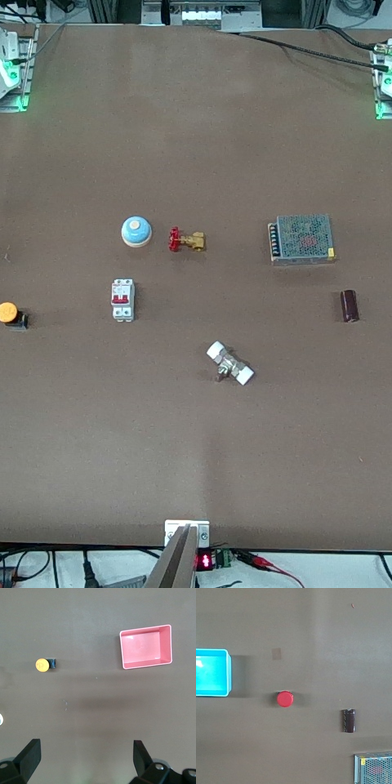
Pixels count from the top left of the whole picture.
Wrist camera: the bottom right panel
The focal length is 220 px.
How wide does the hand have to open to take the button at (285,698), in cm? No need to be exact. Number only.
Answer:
4
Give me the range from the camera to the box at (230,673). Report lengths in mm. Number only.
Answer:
551
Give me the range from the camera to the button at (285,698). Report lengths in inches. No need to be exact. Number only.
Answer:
21
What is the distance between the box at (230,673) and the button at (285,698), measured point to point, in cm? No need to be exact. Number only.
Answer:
16
